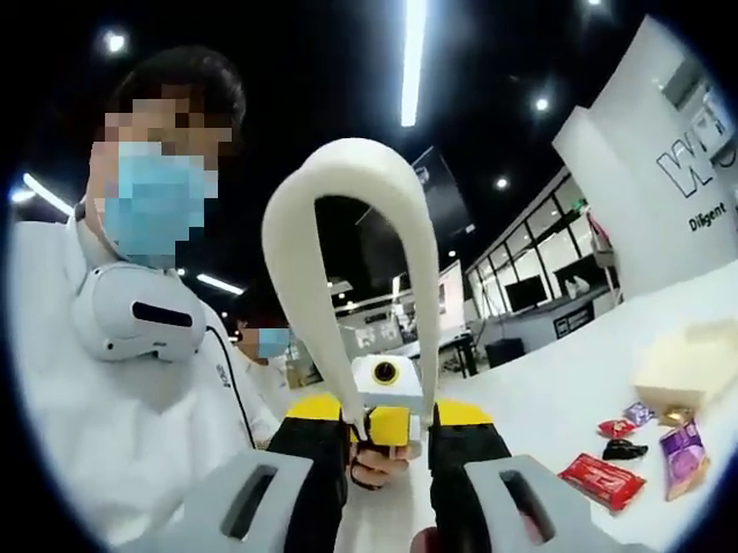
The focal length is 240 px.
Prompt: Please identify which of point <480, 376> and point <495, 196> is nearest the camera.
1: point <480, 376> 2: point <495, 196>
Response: 1: point <480, 376>

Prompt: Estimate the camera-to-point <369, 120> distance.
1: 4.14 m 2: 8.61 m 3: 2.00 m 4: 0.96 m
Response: 3: 2.00 m

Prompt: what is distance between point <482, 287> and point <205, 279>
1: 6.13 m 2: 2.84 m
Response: 1: 6.13 m

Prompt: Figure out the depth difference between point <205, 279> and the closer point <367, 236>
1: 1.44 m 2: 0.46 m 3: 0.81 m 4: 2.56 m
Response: 4: 2.56 m

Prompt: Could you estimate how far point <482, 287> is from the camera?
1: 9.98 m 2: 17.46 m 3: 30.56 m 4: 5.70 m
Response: 4: 5.70 m

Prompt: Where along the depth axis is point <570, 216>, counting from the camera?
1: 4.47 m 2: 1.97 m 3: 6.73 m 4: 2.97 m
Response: 4: 2.97 m

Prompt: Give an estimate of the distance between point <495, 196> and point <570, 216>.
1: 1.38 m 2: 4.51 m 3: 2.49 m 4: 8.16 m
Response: 1: 1.38 m

